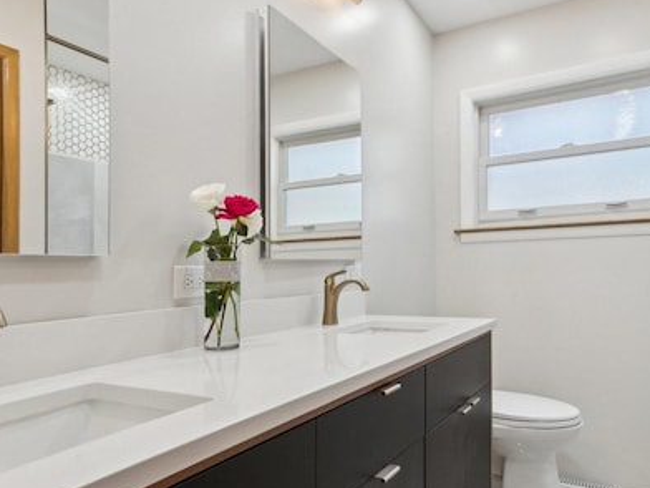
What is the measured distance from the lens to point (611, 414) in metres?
2.39

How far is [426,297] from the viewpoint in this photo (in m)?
2.77

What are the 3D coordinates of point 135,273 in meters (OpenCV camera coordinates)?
(-0.44, 0.07, 1.20)

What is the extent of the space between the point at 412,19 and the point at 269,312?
6.26ft

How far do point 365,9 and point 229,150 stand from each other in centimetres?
119

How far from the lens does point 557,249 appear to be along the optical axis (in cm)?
257

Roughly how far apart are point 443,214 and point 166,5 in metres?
1.96

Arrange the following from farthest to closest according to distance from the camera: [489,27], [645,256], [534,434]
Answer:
[489,27], [645,256], [534,434]

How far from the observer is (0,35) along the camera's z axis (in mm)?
963

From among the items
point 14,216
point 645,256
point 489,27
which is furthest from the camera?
point 489,27

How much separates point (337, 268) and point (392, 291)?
47cm

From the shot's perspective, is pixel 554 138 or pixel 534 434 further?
pixel 554 138

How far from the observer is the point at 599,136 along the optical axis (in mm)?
2588

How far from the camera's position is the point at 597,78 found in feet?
8.31

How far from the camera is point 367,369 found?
982 millimetres

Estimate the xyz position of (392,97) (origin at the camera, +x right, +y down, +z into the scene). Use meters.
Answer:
(0.33, -0.70, 2.48)

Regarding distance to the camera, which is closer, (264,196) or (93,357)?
(93,357)

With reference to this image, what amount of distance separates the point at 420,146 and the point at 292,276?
1.32 m

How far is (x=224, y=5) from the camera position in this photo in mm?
1513

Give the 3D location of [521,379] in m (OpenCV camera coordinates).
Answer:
(1.05, 0.72, 2.64)

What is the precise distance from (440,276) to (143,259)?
199cm

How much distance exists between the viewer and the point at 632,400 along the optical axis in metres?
2.35

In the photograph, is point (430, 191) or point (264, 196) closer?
point (264, 196)
